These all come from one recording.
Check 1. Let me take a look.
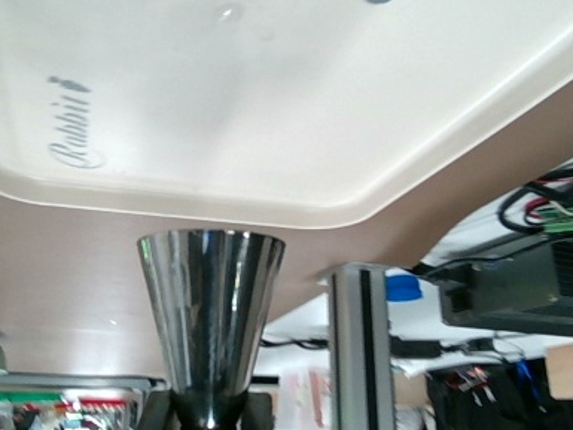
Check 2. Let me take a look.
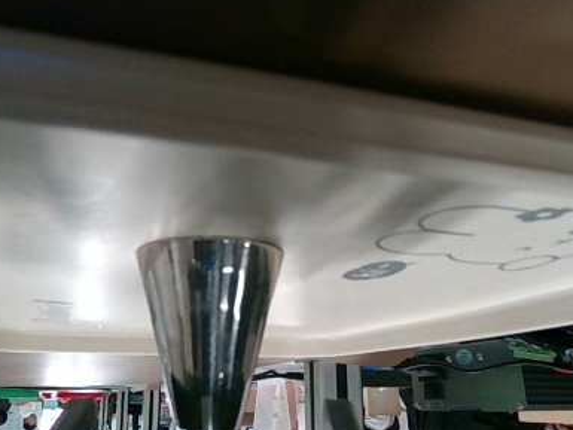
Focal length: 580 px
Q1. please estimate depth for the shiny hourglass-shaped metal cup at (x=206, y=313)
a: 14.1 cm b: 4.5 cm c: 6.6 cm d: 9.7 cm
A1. a

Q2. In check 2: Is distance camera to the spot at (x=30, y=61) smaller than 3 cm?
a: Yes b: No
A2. b

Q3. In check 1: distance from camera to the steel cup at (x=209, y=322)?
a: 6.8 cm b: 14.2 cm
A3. b

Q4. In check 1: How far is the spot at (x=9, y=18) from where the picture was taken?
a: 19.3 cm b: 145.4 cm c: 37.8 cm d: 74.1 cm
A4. a

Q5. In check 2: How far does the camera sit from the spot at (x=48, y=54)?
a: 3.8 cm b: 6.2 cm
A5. b

